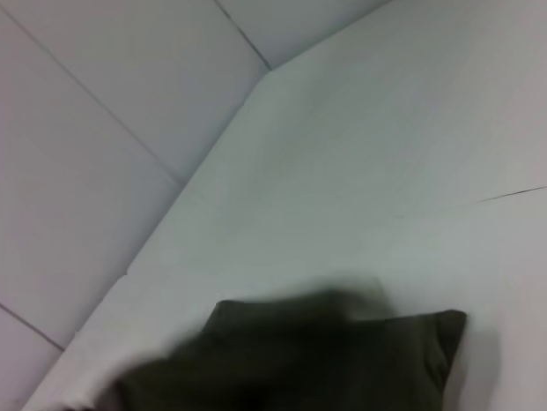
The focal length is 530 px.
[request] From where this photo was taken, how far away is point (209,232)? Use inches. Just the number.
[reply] 31.9
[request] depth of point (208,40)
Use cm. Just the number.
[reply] 117.1
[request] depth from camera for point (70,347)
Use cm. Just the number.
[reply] 86.3
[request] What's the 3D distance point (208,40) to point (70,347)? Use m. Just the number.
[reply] 0.689
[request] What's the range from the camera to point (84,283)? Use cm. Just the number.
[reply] 92.9
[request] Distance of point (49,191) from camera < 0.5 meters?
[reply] No.
